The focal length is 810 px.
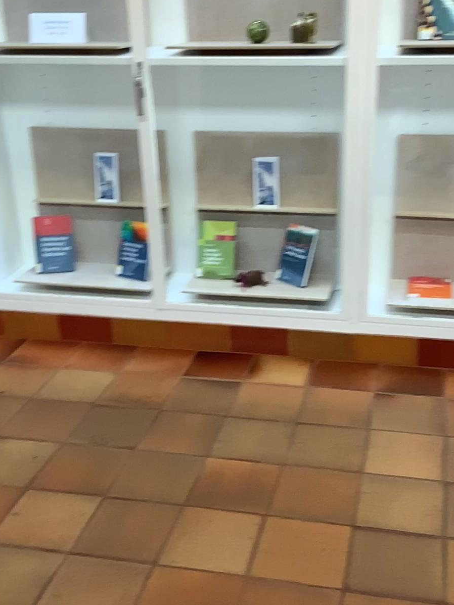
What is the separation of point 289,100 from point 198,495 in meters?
1.64

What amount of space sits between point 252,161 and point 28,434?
1.41m

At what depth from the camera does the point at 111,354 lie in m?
3.28

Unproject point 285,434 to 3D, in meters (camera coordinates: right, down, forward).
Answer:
(0.20, 0.44, 2.69)

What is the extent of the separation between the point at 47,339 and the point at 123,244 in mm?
521

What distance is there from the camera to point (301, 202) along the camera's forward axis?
11.0ft

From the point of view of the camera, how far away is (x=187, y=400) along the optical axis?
2938 mm

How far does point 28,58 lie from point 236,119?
0.87 m

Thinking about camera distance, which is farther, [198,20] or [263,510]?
[198,20]

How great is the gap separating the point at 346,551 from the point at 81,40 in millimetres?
2191

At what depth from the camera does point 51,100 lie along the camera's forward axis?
11.3ft

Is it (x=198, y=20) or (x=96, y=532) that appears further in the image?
(x=198, y=20)

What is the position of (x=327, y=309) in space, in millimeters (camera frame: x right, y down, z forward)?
(406, 26, 3229)

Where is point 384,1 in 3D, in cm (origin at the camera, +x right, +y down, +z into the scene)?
(58, -111, 295)

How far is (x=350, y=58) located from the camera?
3069mm

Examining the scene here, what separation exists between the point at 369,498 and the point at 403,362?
861 mm

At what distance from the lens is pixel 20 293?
3.46 meters

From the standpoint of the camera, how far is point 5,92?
11.4 feet

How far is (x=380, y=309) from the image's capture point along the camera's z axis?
3243 mm

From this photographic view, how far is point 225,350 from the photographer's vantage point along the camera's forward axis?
3260 mm
